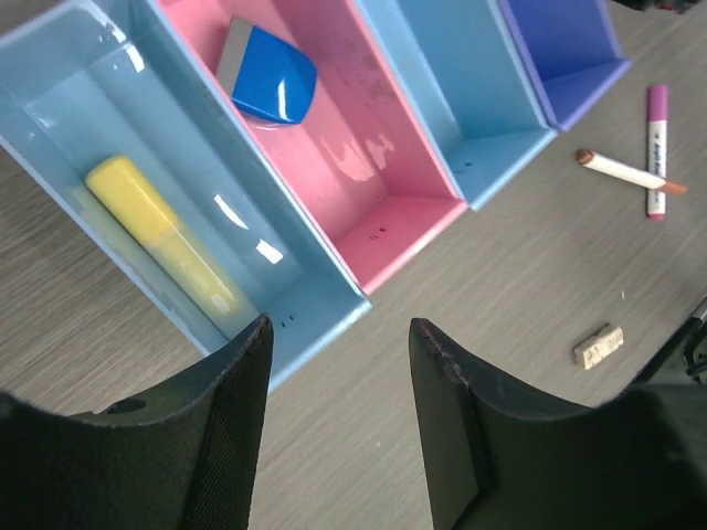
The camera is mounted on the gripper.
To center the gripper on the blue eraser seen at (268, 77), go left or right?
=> left
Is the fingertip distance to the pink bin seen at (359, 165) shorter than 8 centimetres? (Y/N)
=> N.
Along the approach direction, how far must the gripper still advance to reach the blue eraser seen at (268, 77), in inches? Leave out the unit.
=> 5.5
